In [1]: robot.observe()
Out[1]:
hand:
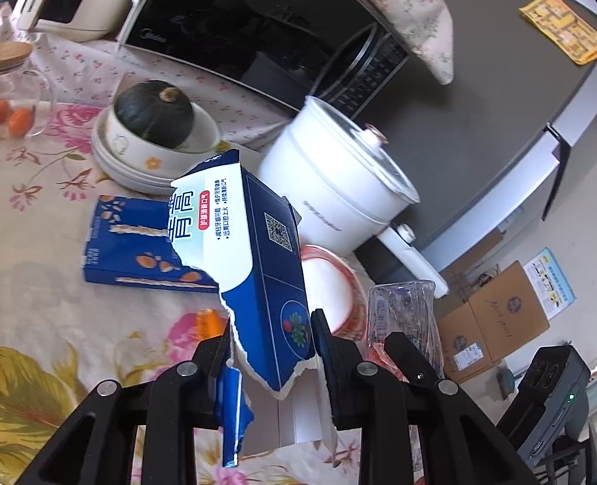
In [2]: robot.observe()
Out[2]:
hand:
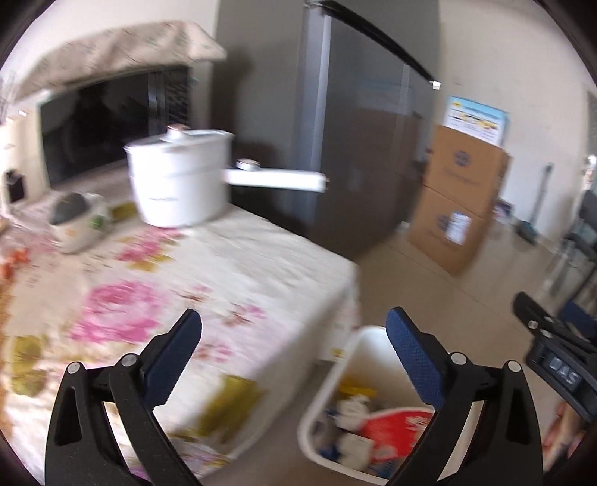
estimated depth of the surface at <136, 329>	23 centimetres
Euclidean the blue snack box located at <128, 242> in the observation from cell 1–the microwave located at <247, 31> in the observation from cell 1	35 centimetres
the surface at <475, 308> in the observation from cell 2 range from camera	69 centimetres
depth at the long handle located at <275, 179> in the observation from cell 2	45 centimetres
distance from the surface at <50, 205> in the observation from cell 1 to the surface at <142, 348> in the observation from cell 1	18 centimetres
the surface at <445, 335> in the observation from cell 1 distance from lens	105 centimetres
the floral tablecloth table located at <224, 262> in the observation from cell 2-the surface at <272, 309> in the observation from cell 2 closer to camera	the surface at <272, 309> in the observation from cell 2
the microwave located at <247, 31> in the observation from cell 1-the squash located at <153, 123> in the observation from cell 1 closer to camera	the squash
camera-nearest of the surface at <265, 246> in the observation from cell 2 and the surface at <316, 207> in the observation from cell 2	the surface at <265, 246> in the observation from cell 2
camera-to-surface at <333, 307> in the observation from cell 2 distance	32 centimetres
